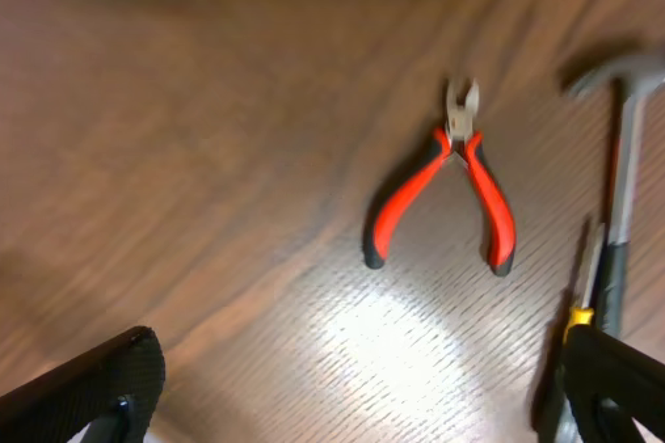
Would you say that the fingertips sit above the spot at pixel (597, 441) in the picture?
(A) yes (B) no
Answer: (A)
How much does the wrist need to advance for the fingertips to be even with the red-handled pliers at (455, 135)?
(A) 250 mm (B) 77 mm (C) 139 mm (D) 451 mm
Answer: (C)
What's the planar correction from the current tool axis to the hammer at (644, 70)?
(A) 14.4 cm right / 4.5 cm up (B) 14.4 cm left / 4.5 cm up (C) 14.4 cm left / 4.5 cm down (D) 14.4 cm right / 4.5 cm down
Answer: (A)
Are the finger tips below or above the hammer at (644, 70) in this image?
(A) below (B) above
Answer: (A)
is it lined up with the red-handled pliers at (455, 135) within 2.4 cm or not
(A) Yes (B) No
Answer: (B)
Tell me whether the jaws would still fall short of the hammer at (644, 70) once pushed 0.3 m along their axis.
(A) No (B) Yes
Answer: (A)
